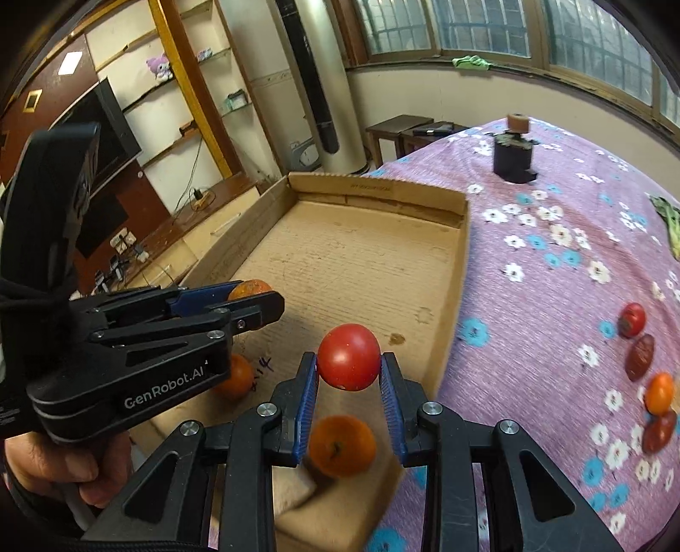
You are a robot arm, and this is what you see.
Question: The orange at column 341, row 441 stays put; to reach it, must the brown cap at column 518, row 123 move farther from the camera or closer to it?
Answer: Closer

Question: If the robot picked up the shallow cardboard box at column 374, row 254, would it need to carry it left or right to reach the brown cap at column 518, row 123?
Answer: Right

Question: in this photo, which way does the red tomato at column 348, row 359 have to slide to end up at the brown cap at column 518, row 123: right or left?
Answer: Right

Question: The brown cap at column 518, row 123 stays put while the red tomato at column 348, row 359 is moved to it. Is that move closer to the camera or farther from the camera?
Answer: Farther

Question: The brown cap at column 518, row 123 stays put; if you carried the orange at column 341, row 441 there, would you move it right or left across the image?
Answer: Right

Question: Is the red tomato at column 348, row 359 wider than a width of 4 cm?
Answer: No

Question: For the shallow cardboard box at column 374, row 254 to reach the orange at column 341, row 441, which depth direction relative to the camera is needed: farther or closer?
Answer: Closer

